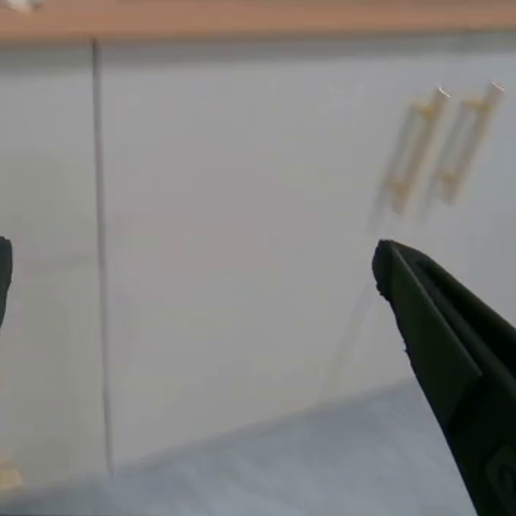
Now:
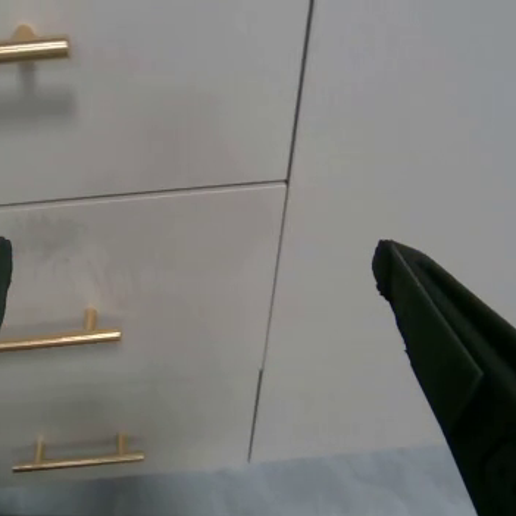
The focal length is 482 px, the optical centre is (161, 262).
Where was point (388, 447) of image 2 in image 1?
[213, 440]
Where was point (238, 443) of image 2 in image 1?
[97, 455]
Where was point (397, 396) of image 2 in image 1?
[205, 394]
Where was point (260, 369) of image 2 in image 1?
[101, 388]
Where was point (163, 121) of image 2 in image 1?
[8, 224]
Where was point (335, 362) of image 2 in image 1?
[154, 374]
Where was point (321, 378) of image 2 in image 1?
[147, 388]
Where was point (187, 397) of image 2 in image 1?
[49, 420]
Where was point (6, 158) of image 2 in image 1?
out of view
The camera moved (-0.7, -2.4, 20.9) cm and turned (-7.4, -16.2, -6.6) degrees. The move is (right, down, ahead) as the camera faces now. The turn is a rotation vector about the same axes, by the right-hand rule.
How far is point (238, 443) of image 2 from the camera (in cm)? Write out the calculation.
In image 1: (97, 455)
Lens distortion: small
With the camera's turn undone = (97, 455) rotated by (7.4, 16.2, 6.6) degrees = (216, 385)
Parallax in y = 385 − 443 = -58 px
Pixels from centre = 385 − 262 = 123 px
Depth = (focal length × move down − pixels from centre × move ahead) / parallax = (482 × (-2.4) − 123 × 20.9) / (-58) = (-1156.8 − 2570.7) / (-58) = -3727.5 / (-58) = 64.3 cm
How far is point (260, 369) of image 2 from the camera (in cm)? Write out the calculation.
In image 1: (101, 388)
Lens distortion: small
With the camera's turn undone = (101, 388) rotated by (7.4, 16.2, 6.6) degrees = (228, 323)
Parallax in y = 323 − 369 = -46 px
Pixels from centre = 323 − 262 = 61 px
Depth = (focal length × move down − pixels from centre × move ahead) / parallax = (482 × (-2.4) − 61 × 20.9) / (-46) = (-1156.8 − 1274.9) / (-46) = -2431.7 / (-46) = 52.9 cm
